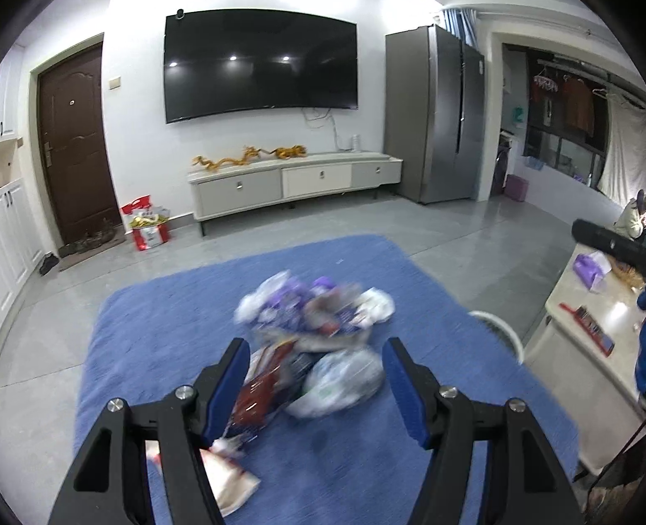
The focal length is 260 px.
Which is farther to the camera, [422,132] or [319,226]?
[422,132]

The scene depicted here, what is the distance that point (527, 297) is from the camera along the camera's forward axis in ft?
3.537

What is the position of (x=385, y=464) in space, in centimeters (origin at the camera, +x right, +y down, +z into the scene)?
(6.0, 18.8, 17.8)

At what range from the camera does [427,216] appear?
1969mm

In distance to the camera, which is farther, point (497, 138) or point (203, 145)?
point (497, 138)

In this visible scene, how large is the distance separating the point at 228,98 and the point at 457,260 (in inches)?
72.87

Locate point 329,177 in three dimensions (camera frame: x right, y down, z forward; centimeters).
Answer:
(5.0, -66.4, 190.5)

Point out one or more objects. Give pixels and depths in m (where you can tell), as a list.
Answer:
- TV cabinet (295, 182): 1.783 m
- pale table (589, 327)
- red bag (148, 228): 1.422 m
- blue rug (175, 327): 0.319 m
- purple tissue pack (589, 269)
- fridge (436, 120): 1.738 m

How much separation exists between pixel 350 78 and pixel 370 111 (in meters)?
0.412

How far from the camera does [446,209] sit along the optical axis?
2.157m

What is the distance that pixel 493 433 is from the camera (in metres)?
0.056

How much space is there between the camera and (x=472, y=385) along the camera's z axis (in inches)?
9.60

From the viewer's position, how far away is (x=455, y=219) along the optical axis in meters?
1.958

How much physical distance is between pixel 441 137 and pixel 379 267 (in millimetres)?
2004

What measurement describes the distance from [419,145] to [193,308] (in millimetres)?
2215

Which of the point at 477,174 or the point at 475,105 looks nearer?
the point at 475,105

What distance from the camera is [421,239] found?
5.254 feet

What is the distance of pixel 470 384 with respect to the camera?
0.245 m
